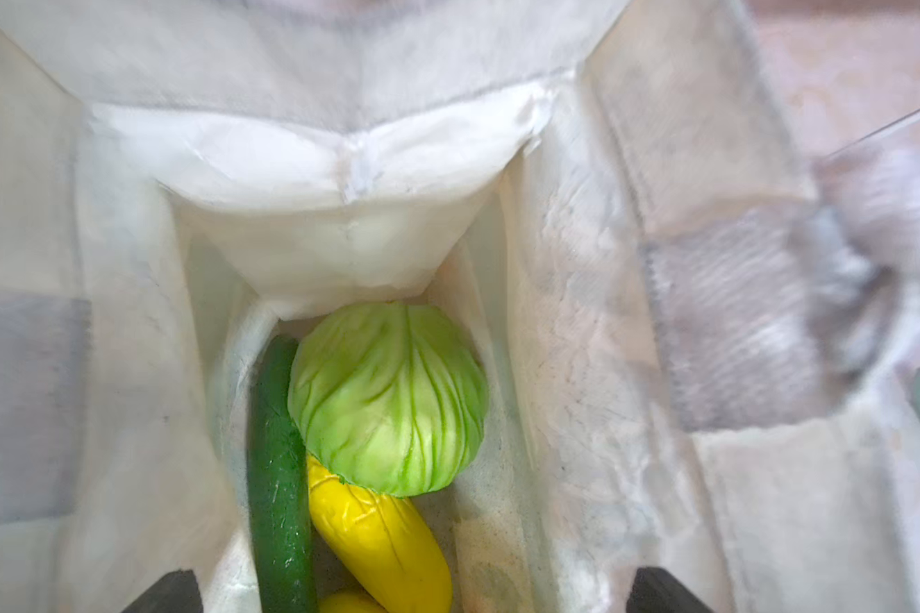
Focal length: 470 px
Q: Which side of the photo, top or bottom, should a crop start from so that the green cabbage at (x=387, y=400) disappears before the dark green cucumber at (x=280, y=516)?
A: Top
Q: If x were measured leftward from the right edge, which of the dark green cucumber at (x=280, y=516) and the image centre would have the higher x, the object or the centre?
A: The object
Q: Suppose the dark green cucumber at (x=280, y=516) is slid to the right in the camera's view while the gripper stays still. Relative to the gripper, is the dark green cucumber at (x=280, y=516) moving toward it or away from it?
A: Toward it
